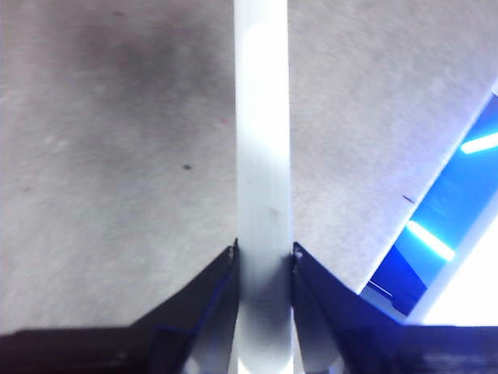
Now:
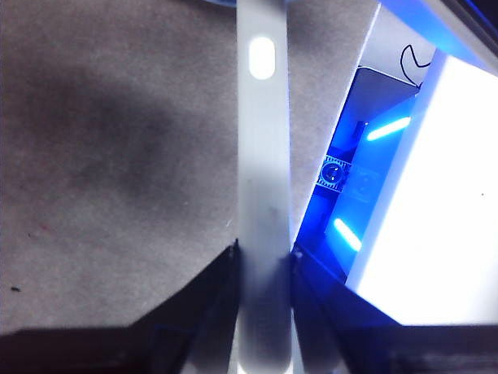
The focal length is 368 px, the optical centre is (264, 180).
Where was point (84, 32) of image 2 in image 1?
out of view
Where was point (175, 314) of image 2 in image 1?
on the gripper
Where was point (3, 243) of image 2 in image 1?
[186, 126]
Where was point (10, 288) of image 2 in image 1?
[182, 165]
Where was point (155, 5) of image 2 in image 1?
out of view
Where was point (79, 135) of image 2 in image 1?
hidden
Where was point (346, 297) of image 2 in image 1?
on the gripper
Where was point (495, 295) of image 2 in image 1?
out of view
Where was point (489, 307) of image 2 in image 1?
out of view
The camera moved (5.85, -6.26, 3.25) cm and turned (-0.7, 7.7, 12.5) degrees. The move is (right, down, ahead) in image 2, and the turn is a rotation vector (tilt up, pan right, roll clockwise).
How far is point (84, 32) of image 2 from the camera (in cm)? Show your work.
In image 1: out of view, so can't triangulate
Depth ≈ 21.9 cm
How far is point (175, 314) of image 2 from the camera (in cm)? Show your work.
In image 1: it moves with the camera, so can't triangulate
Depth ≈ 8.3 cm
